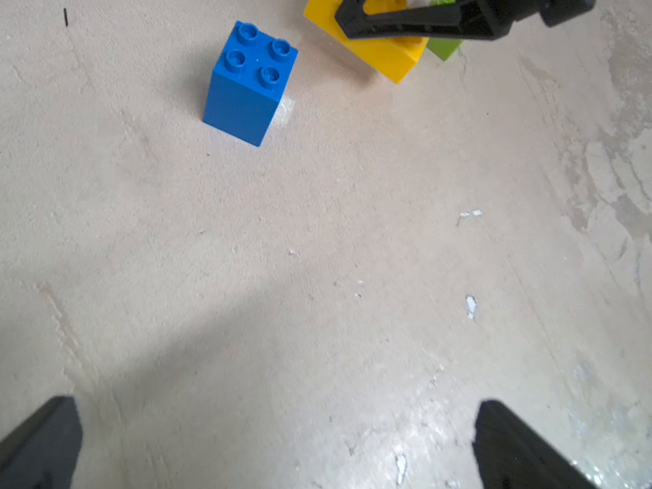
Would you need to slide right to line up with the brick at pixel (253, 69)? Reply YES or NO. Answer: NO
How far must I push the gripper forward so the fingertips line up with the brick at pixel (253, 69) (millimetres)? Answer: approximately 120 mm
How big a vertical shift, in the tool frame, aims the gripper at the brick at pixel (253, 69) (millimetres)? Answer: up 48 mm
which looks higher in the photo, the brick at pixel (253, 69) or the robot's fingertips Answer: the brick at pixel (253, 69)
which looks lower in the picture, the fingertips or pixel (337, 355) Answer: the fingertips
